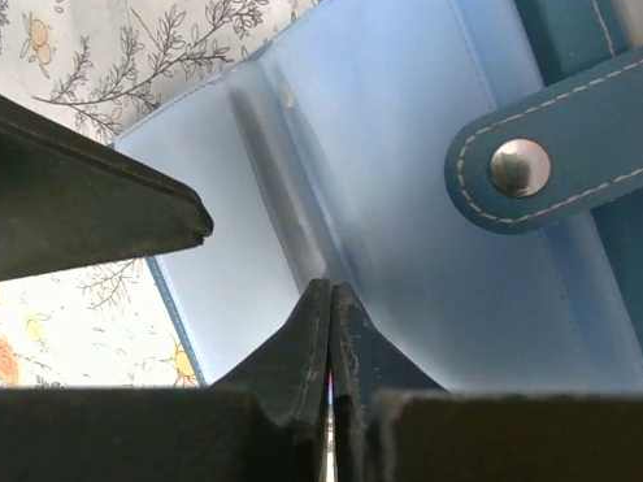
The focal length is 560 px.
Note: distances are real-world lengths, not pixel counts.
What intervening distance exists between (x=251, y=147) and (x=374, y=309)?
0.186ft

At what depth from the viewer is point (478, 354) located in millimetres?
130

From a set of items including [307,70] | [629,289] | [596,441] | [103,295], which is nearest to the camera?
[596,441]

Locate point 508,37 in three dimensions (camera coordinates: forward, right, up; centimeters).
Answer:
(11.4, 3.9, 4.2)

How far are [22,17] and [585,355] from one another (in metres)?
0.22

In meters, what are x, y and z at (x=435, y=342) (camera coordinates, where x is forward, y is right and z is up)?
(0.137, 0.028, -0.025)

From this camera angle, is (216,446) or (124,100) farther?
(124,100)

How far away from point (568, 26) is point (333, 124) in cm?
5.9

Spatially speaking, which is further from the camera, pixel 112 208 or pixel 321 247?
pixel 321 247

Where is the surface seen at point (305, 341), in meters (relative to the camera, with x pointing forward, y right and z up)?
(0.100, -0.003, -0.018)

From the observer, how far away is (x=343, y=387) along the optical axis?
0.08 m

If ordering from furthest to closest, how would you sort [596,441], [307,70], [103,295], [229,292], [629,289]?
1. [103,295]
2. [229,292]
3. [307,70]
4. [629,289]
5. [596,441]

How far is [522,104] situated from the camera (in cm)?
9.4

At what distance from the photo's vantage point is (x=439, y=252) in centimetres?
13.1

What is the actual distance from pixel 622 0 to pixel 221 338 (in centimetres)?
13.9

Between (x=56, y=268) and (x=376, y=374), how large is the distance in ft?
0.28

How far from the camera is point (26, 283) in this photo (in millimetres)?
259

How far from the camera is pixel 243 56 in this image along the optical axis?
0.16 meters

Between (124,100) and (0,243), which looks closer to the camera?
(0,243)

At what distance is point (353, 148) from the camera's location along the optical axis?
0.463ft

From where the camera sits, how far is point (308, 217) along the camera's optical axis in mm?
153

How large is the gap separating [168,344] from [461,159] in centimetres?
15.0

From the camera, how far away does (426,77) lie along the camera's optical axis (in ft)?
0.41
